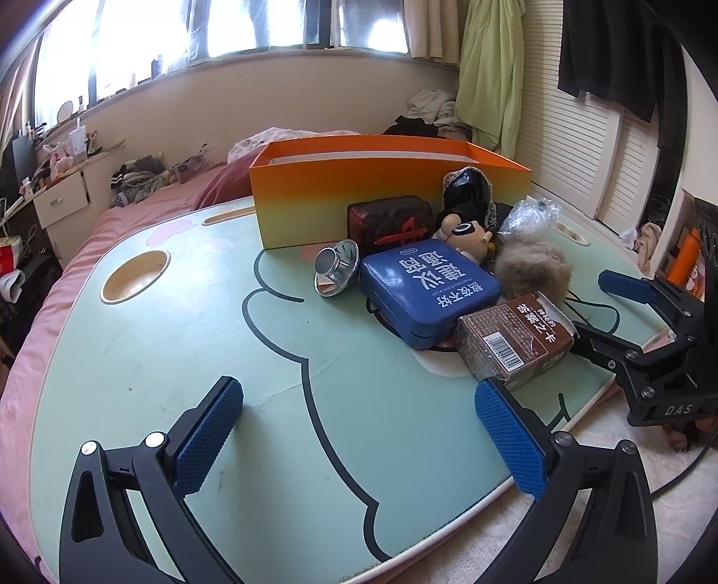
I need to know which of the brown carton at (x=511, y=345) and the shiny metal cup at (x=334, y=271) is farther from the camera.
I think the shiny metal cup.
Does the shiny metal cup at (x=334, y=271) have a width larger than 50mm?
no
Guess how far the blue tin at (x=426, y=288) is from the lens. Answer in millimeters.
About 141mm.
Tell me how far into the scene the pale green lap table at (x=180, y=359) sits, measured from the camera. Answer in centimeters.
It's about 12.6cm away.
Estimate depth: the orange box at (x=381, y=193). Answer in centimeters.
19.2cm, roughly.
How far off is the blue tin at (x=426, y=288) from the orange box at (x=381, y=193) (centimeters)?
About 9.0cm.
